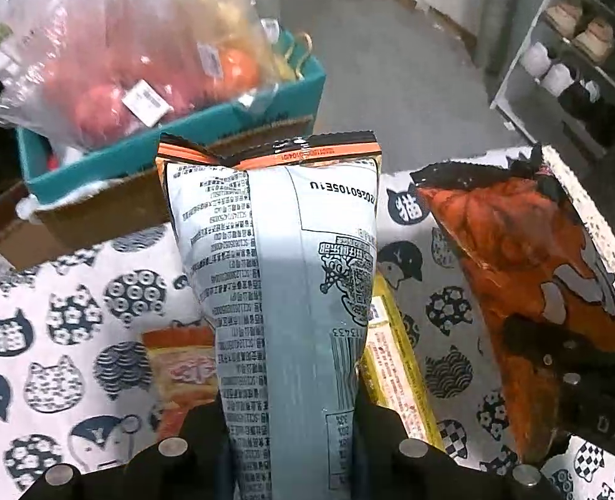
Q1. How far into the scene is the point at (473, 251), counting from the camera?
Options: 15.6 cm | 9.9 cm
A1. 15.6 cm

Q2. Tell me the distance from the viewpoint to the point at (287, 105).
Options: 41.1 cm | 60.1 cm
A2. 41.1 cm

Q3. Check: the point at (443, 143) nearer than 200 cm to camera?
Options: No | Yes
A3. Yes

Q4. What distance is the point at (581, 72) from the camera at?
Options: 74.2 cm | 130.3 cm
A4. 74.2 cm

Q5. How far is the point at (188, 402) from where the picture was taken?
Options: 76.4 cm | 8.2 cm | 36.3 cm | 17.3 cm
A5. 17.3 cm

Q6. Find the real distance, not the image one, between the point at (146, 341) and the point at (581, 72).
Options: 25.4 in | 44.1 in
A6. 44.1 in

